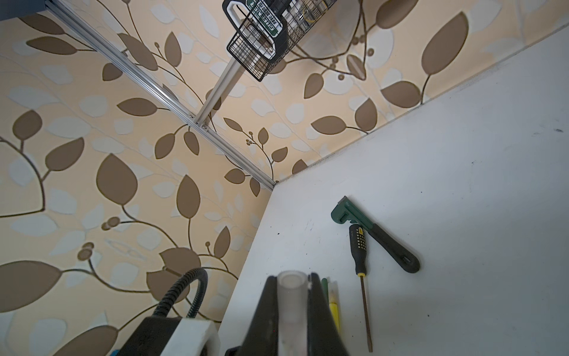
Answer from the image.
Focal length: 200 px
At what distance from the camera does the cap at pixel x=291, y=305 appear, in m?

Roughly 0.09 m

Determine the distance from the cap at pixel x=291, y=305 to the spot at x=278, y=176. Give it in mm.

Roughly 842 mm

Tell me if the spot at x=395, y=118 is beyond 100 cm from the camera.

No

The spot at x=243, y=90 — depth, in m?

Roughly 0.66 m

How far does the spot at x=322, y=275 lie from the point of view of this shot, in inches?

Roughly 17 in

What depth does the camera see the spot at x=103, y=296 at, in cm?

Roughly 51 cm

